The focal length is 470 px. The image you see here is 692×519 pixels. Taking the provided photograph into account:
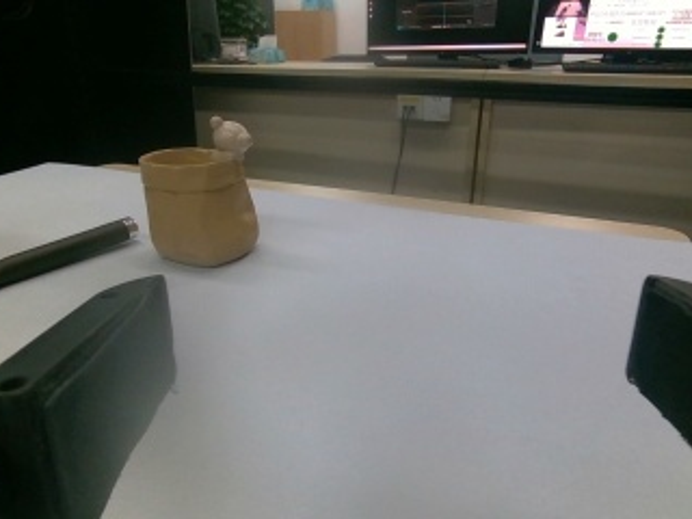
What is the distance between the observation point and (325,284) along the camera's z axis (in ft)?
1.094

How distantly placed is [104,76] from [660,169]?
1.594 metres

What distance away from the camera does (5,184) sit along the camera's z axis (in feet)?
1.888

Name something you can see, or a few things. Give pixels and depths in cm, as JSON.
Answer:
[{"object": "comb", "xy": [50, 254], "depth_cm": 35.4}, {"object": "cup", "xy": [200, 204], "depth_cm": 33.9}]

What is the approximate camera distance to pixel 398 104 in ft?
4.865

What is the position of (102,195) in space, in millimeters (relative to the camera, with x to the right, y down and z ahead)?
(-271, -71, 528)

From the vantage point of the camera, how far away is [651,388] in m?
0.082

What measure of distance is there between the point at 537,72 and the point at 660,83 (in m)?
0.312

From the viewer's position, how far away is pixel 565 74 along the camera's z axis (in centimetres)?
128.0

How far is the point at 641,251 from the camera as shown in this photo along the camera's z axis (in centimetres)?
37.4

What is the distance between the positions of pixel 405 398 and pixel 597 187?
1.406 m

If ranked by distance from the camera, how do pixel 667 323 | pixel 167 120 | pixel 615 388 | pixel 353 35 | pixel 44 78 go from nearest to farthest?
pixel 667 323 < pixel 615 388 < pixel 44 78 < pixel 167 120 < pixel 353 35

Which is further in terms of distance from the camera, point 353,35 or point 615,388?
point 353,35

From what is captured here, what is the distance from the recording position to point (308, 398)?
0.747ft

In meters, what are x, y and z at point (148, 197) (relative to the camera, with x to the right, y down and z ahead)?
(-0.148, -0.046, 0.354)

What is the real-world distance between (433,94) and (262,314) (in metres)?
1.294

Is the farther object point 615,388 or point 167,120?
point 167,120

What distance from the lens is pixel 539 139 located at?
4.617ft
